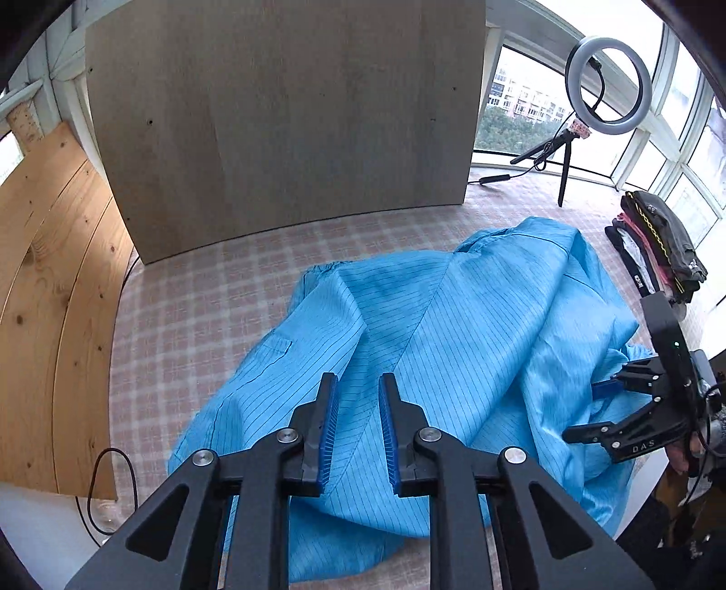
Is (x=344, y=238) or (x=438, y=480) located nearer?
(x=438, y=480)

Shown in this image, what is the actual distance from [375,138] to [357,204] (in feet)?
0.337

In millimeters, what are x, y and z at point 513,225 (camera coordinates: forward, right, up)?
(431, 275, 144)

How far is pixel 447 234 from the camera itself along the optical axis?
1.307 feet

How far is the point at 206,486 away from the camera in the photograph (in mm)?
53

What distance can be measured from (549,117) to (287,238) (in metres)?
0.693

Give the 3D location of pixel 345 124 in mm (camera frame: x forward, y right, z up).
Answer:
(300, -18, 230)

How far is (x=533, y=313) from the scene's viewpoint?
212 mm

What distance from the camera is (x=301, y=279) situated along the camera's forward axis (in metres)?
0.326

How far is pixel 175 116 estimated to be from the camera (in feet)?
0.710

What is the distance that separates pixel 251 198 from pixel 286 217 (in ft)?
0.192

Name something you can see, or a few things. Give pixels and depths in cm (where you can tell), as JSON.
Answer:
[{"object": "checked table cloth", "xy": [191, 318], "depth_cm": 29.5}, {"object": "tall grey-brown board", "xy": [282, 114], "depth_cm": 26.6}, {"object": "tripod", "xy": [565, 168], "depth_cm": 45.2}, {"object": "blue pinstriped garment", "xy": [454, 345]}, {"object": "cable", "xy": [134, 482]}]

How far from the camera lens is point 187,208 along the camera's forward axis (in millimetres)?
306

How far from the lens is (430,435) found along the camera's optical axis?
0.253 feet

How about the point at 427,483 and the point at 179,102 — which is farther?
the point at 179,102

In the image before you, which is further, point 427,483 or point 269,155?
point 269,155

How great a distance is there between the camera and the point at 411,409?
9.4 cm

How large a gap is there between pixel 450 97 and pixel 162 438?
558mm
